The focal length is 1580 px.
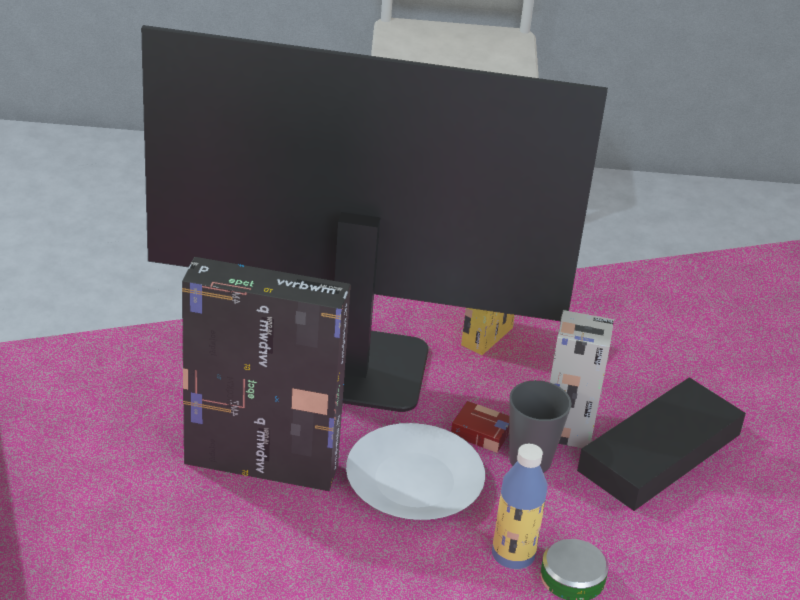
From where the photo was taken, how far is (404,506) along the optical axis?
2132 millimetres

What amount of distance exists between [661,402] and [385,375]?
1.327 ft

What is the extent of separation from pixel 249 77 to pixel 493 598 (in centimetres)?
74.9

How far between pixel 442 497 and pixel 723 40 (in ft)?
8.48

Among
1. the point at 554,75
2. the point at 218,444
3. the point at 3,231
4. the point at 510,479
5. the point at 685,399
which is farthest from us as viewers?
the point at 554,75

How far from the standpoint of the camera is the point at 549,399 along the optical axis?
7.233 feet

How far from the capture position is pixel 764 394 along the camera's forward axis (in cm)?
238.6

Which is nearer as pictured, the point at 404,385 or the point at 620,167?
the point at 404,385

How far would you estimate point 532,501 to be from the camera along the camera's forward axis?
6.530ft

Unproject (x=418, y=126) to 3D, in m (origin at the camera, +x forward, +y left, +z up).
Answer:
(2.096, -0.025, 0.230)

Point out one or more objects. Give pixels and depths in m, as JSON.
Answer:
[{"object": "box", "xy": [581, 371], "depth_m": 2.178}, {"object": "bottle", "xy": [520, 510], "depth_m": 1.999}]

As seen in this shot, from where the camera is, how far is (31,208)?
4273 millimetres

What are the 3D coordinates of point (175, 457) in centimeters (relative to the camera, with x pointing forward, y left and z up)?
(218.3, 31.0, -21.7)

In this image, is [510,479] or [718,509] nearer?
[510,479]

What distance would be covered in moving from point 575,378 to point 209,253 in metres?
0.55

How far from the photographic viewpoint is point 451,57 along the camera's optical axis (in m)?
4.16

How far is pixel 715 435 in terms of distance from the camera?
88.18 inches

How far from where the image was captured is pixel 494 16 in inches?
171.96
